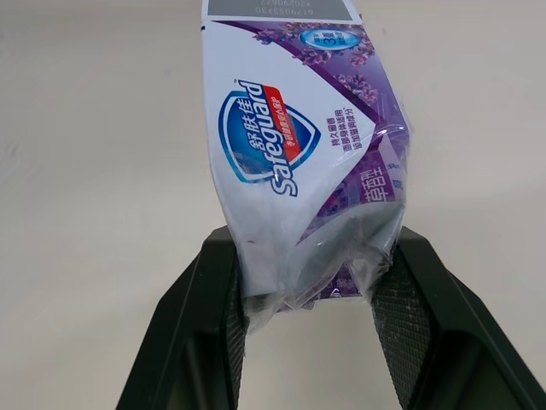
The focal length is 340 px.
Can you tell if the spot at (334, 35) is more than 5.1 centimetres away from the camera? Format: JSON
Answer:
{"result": true}
